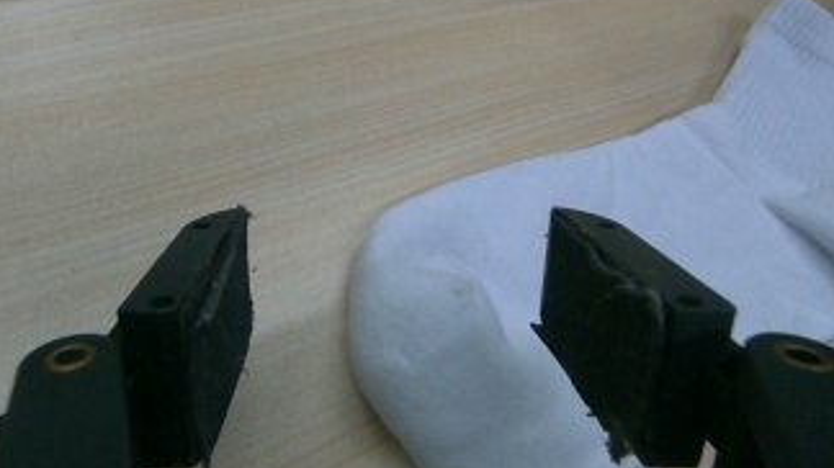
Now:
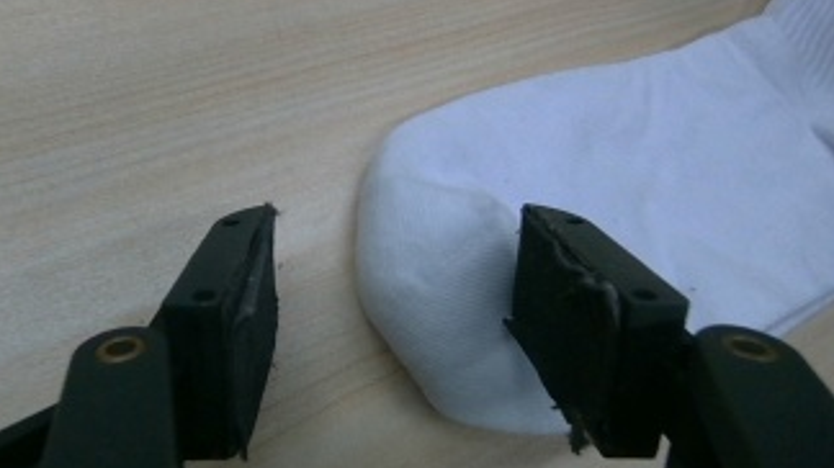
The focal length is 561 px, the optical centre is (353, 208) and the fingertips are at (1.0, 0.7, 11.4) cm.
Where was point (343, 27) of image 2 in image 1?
[335, 122]
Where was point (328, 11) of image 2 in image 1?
[321, 108]
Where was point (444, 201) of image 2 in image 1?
[426, 285]
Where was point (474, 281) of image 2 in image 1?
[457, 353]
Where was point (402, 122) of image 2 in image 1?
[389, 207]
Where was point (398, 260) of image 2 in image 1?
[385, 340]
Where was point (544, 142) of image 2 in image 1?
[518, 222]
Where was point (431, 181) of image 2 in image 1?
[415, 265]
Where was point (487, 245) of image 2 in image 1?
[466, 324]
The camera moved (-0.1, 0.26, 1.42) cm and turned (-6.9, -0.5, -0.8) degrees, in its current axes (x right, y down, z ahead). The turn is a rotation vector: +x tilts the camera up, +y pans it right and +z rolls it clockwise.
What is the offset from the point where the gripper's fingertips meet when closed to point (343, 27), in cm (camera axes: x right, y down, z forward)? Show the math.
Same point in image 1: (335, 122)
Lens distortion: small
Corrected for the turn = (335, 122) rotated by (6.9, 0.5, 0.8) degrees = (341, 51)
Shift in y = 51 - 27 = 24 px
Pixels from centre = 51 - 208 = -157 px
Depth = (focal length · move down - pixels from centre · move ahead) / shift = (561 · 0.26 - (-157) · 1.42) / 24 = (145.86 - (-222.94)) / 24 = 368.8 / 24 = 15.4 cm
Right of the camera = (x - centre x) · depth / focal length = (343 - 353) · 15.4 / 561 = -0.3 cm
Down from the camera = (y - centre y) · depth / focal length = (27 - 208) · 15.4 / 561 = -5.0 cm
From the fingertips = (right, down, depth) - fingertips = (-0.3, -5.0, 15.4) - (1.0, 0.7, 11.4) = (-1.3, -5.7, 4.0) cm
Between the fingers? no
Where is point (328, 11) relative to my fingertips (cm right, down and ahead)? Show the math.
Same point in image 1: (321, 108)
Lens distortion: small
Corrected for the turn = (321, 108) rotated by (6.9, 0.5, 0.8) degrees = (327, 36)
Shift in y = 36 - 11 = 25 px
Pixels from centre = 36 - 208 = -172 px
Depth = (focal length · move down - pixels from centre · move ahead) / shift = (561 · 0.26 - (-172) · 1.42) / 25 = (145.86 - (-244.24)) / 25 = 390.1 / 25 = 15.6 cm
Right of the camera = (x - centre x) · depth / focal length = (328 - 353) · 15.6 / 561 = -0.7 cm
Down from the camera = (y - centre y) · depth / focal length = (11 - 208) · 15.6 / 561 = -5.5 cm
From the fingertips = (right, down, depth) - fingertips = (-0.7, -5.5, 15.6) - (1.0, 0.7, 11.4) = (-1.7, -6.2, 4.2) cm
Between the fingers? no
